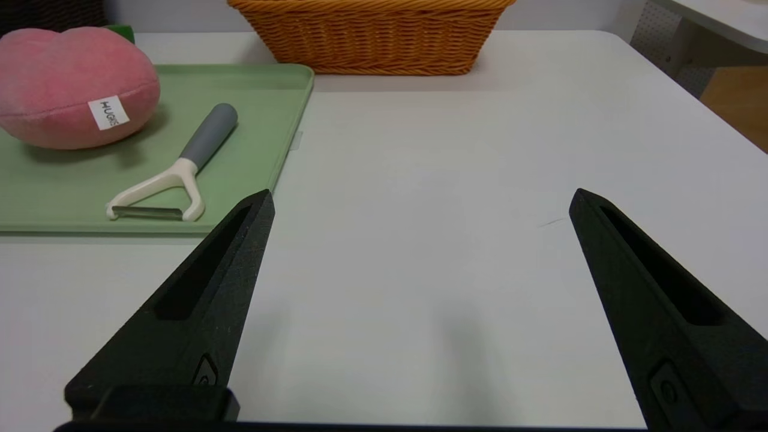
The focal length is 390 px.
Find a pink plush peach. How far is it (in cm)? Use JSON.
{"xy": [78, 66], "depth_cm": 28.9}
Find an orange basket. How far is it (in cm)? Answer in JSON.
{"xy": [345, 36], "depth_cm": 41.0}
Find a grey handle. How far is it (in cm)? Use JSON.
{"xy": [214, 129], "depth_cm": 32.7}
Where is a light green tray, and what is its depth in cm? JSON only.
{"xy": [60, 185], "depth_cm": 30.1}
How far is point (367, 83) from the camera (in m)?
0.436
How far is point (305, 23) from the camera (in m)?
0.397
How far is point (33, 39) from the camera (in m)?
0.303
